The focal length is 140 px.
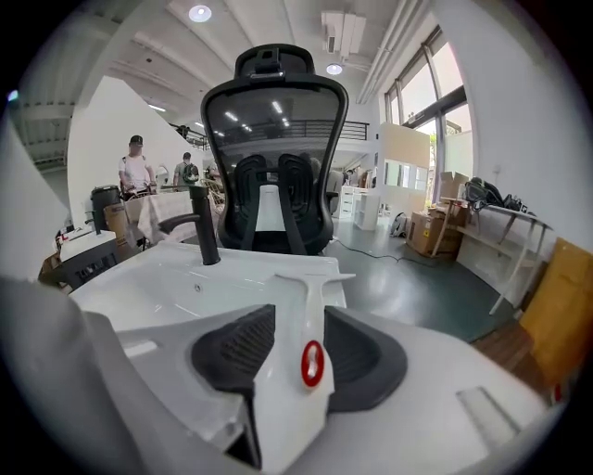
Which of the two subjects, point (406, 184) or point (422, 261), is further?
point (406, 184)

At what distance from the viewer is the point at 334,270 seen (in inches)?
11.49

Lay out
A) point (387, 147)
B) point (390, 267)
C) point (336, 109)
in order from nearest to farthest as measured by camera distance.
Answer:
point (336, 109) → point (390, 267) → point (387, 147)

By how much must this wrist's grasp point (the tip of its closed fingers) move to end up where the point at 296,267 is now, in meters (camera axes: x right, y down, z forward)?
(0.007, 0.016, 0.195)

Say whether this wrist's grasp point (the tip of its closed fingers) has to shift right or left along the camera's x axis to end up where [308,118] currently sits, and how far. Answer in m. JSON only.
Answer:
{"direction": "right", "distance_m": 0.045}

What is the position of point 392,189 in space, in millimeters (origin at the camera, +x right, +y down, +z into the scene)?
(1726, -838, 2181)

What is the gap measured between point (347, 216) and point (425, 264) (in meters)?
2.230

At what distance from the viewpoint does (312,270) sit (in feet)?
0.957

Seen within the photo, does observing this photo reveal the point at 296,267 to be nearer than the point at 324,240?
Yes

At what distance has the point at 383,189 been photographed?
7.355 feet

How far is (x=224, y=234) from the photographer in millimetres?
531

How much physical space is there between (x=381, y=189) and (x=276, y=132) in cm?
249.4

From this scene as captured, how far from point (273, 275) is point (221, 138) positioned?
1.637 feet

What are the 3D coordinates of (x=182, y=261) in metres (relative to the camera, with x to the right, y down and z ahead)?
(-0.302, 0.067, 0.310)

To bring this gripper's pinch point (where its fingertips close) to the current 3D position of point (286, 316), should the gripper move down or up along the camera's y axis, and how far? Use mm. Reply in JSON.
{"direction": "down", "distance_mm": 67}

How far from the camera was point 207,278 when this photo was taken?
0.267 m

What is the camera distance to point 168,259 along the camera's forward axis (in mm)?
311

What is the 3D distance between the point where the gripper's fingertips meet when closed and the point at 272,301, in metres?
0.134

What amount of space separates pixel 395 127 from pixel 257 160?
2.731 m

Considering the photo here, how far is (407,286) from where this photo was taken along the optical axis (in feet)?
3.109

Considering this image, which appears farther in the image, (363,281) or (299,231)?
(363,281)

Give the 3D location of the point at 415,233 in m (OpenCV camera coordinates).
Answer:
(1.667, -0.039, 1.626)

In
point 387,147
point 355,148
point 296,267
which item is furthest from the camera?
point 355,148

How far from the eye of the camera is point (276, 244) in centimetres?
49.8

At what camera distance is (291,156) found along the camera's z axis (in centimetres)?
46.2

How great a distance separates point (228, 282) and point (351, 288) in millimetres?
945

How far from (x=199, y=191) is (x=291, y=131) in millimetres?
357
